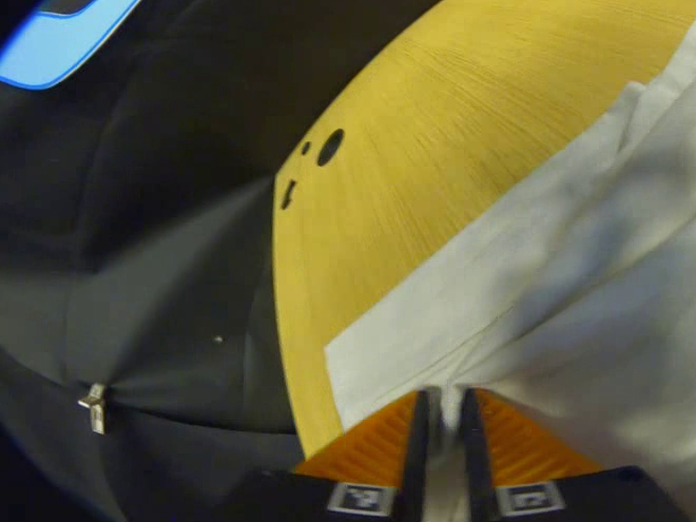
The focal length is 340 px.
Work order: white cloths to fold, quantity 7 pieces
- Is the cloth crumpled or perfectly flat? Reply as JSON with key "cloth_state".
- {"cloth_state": "crumpled"}
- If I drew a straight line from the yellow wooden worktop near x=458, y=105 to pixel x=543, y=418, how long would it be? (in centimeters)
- Around 23.3cm
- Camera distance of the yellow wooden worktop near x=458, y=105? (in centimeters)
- Around 21.7cm
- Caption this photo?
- A gripper with orange fingers holds a piece of white cloth.
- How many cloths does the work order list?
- The work order lists 7 pieces.
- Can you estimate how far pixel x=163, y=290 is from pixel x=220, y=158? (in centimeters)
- Around 28.2cm
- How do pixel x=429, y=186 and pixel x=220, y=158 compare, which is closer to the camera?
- Pixel x=429, y=186
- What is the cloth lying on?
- It's lying on a yellow, wood-like surface with a curved edge.
